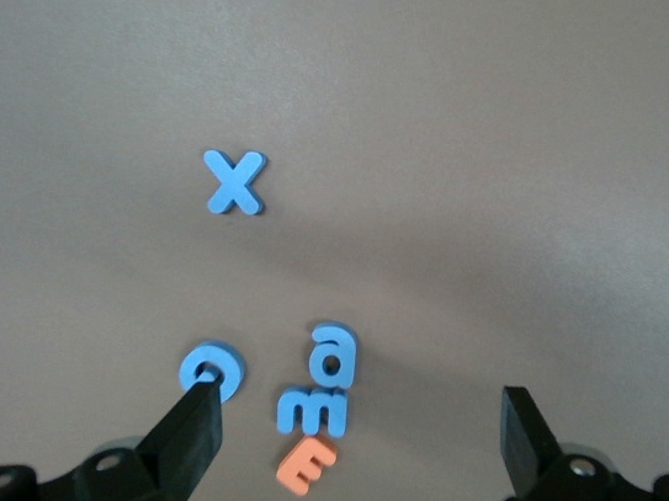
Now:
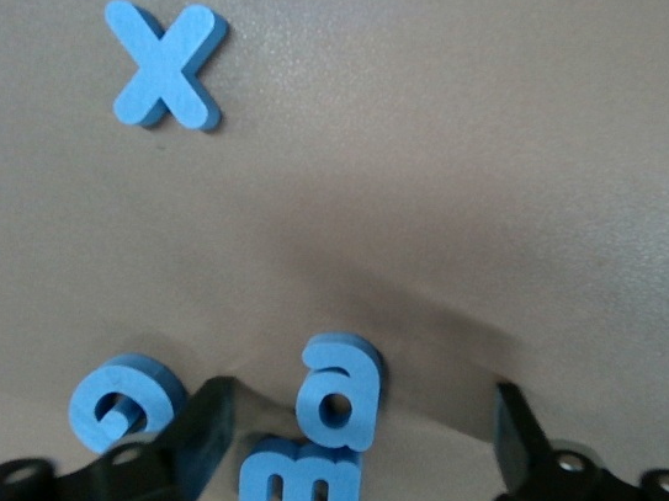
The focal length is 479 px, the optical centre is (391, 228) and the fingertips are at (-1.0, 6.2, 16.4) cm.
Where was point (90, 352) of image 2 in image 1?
[190, 339]
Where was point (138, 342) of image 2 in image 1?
[217, 333]
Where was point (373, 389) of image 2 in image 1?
[352, 352]
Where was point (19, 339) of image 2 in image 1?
[148, 334]
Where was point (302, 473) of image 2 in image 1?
[313, 403]
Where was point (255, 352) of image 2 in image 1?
[285, 335]
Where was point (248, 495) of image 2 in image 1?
[282, 419]
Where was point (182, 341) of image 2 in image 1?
[243, 331]
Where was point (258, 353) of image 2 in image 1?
[287, 335]
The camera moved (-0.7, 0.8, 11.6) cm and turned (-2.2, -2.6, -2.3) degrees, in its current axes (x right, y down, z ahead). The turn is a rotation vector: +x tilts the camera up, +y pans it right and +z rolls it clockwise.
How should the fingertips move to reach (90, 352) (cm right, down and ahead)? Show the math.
In image 1: (190, 339)
Lens distortion: small
Without the rotation = (190, 339) rotated by (2.2, 2.6, 2.3) degrees = (213, 311)
Shift in x = 213 - 90 = 123 px
Pixels from centre = 213 - 391 = -178 px
Depth = (focal length * move right - pixels from centre * move ahead) / shift = (479 * (-0.7) - (-178) * 11.6) / 123 = (-335.3 - (-2064.8)) / 123 = 1729.5 / 123 = 14.1 cm
Right of the camera = (x - centre x) * depth / focal length = (90 - 391) * 14.1 / 479 = -8.9 cm
Down from the camera = (y - centre y) * depth / focal length = (352 - 228) * 14.1 / 479 = 3.7 cm
Offset = (right, down, depth) - fingertips = (-8.9, 3.7, 14.1) - (-1.0, 6.2, 16.4) = (-7.9, -2.5, -2.3) cm
Is that point where the fingertips would close? no
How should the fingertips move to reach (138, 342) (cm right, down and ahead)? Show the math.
In image 1: (217, 333)
Lens distortion: small
Without the rotation = (217, 333) rotated by (2.2, 2.6, 2.3) degrees = (239, 306)
Shift in x = 239 - 138 = 101 px
Pixels from centre = 239 - 391 = -152 px
Depth = (focal length * move right - pixels from centre * move ahead) / shift = (479 * (-0.7) - (-152) * 11.6) / 101 = (-335.3 - (-1763.2)) / 101 = 1427.9 / 101 = 14.1 cm
Right of the camera = (x - centre x) * depth / focal length = (138 - 391) * 14.1 / 479 = -7.4 cm
Down from the camera = (y - centre y) * depth / focal length = (342 - 228) * 14.1 / 479 = 3.4 cm
Offset = (right, down, depth) - fingertips = (-7.4, 3.4, 14.1) - (-1.0, 6.2, 16.4) = (-6.4, -2.8, -2.3) cm
Is that point where the fingertips would close? no
